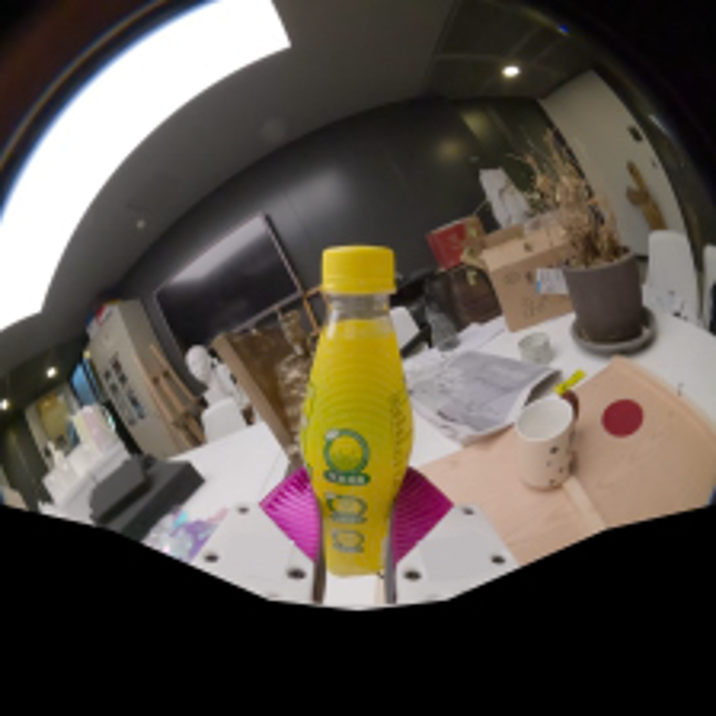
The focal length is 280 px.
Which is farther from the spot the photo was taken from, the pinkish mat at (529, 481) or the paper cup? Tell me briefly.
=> Probably the pinkish mat.
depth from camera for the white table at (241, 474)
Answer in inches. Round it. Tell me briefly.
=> Roughly 32 inches.
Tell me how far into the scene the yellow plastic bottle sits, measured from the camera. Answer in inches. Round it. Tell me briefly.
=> Approximately 4 inches.
